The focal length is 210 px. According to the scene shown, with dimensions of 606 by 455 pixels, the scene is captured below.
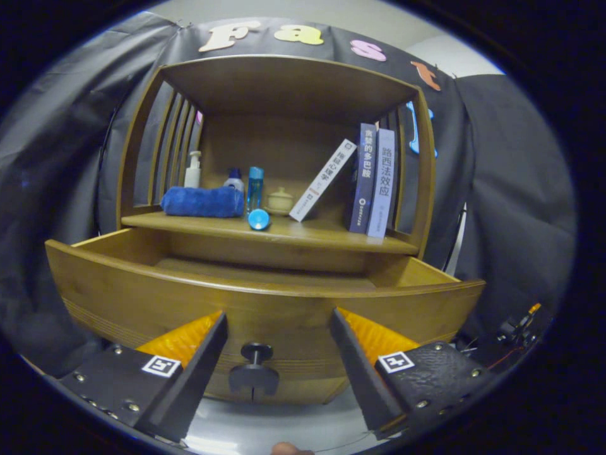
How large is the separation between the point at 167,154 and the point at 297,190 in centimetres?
38.9

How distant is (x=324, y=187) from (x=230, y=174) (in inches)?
10.95

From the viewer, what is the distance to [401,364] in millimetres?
61

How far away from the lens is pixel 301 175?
617 mm

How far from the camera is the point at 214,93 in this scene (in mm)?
396

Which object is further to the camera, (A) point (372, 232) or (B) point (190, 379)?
(A) point (372, 232)

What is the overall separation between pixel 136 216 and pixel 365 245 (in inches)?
15.85

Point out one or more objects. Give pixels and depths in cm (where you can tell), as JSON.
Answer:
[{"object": "white book", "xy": [323, 181], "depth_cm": 45.4}, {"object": "drawer knob", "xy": [256, 366]}, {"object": "cabinet", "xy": [274, 82], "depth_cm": 36.0}, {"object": "white pump bottle", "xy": [193, 169], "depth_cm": 48.8}, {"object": "rolled blue towel", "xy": [202, 201], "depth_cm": 35.8}, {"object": "wooden drawer", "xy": [148, 303]}]

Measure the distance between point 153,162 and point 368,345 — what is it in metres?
0.484

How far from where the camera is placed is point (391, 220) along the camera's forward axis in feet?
1.515

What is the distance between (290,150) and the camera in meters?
0.599

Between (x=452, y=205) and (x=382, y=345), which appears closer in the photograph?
(x=382, y=345)

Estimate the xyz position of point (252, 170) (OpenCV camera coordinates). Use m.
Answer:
(-0.128, -0.173, 0.512)

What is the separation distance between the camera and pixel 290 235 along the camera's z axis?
0.302m

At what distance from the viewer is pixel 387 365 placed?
0.063m

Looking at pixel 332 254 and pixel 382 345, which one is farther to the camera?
pixel 332 254

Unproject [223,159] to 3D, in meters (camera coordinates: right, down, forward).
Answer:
(-0.242, -0.246, 0.578)

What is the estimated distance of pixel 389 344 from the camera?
0.087 m
